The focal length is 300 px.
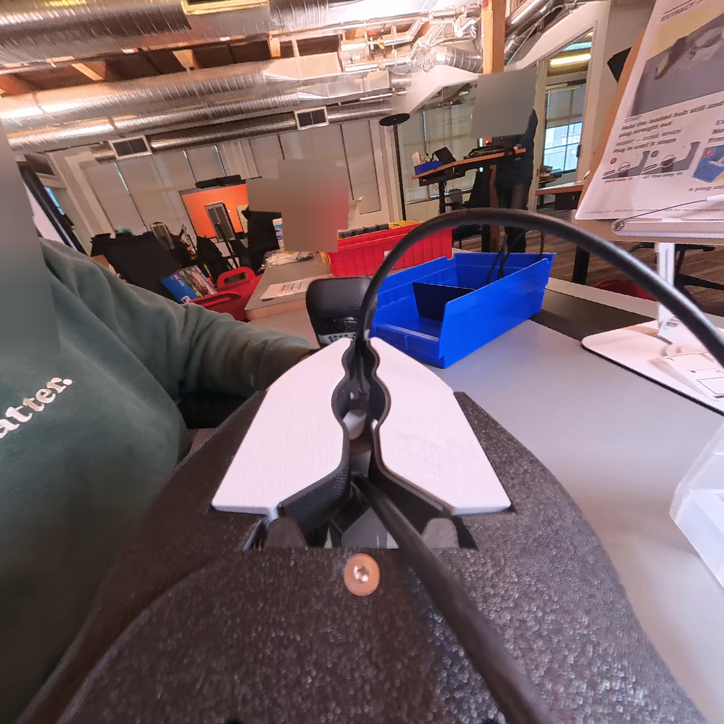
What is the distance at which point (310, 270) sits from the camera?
1.257m

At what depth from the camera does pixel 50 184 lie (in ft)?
16.398

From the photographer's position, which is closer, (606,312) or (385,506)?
(385,506)

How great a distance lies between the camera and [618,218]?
1.154 ft

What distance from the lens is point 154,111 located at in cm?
455.8

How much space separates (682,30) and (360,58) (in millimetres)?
6202

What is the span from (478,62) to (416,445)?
6394mm

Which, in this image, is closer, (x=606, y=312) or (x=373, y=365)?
(x=373, y=365)

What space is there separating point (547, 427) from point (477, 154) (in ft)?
11.902

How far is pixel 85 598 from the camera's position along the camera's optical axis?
205mm

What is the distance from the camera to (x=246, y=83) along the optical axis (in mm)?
4443

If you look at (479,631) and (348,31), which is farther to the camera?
(348,31)

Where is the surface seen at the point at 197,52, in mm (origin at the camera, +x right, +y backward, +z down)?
(-2207, -4064, -4134)

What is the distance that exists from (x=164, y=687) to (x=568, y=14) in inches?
246.49

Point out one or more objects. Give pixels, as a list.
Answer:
- black cable (509,219)

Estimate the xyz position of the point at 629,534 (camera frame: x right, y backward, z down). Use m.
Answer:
(0.184, -0.209, 0.118)

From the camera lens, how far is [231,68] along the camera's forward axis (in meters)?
4.279

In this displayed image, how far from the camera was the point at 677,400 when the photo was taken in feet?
1.018
